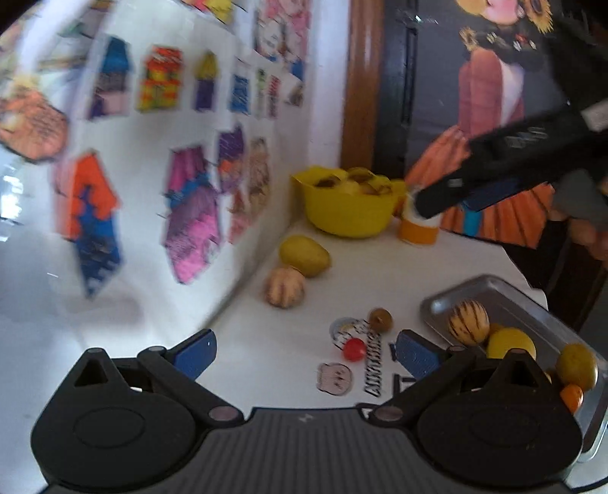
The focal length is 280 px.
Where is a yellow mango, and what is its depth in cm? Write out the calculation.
Location: (304, 255)
Opposite edges: (281, 243), (328, 268)
Apparent size = √((328 - 281)² + (268 - 243)²) = 53 px
Physical size ≈ 7.2 cm
Distance from the camera = focal length × physical size / apparent size = 280 × 7.2 / 53 = 38.0 cm
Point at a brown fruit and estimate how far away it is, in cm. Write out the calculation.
Location: (381, 319)
Opposite edges: (376, 307), (384, 333)
Apparent size = √((384 - 376)² + (333 - 307)²) = 27 px
Physical size ≈ 3.1 cm
Distance from the camera = focal length × physical size / apparent size = 280 × 3.1 / 27 = 32.1 cm
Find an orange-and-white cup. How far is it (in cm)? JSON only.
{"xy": [417, 231], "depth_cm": 50.6}
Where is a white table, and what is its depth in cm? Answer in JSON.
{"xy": [380, 262], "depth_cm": 45.4}
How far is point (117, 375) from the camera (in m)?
0.066
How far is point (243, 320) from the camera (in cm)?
30.2
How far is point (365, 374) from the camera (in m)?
0.253
